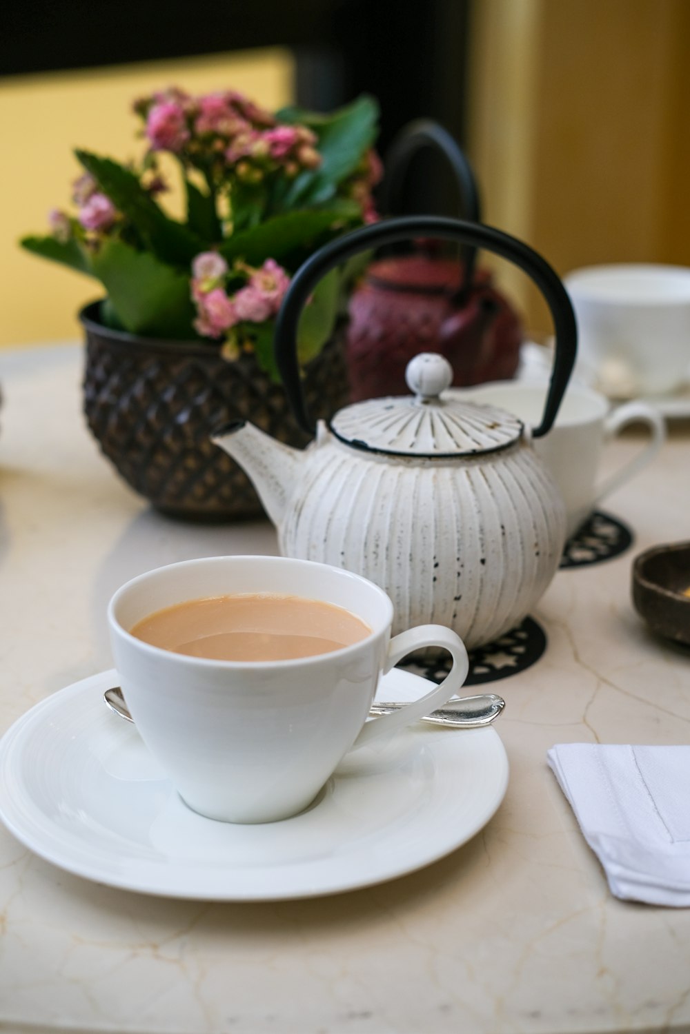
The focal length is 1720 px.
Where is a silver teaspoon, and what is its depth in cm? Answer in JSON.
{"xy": [441, 717], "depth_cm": 63.1}
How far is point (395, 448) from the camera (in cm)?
68.8
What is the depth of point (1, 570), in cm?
80.8
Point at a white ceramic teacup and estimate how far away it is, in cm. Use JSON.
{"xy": [263, 702], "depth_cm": 55.9}
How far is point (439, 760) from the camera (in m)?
0.615
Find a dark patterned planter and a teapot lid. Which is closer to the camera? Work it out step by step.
Dark patterned planter: pixel (185, 413), depth ≈ 82.5 cm
Teapot lid: pixel (426, 418), depth ≈ 70.2 cm
Comparison: 70.2 < 82.5
Answer: teapot lid
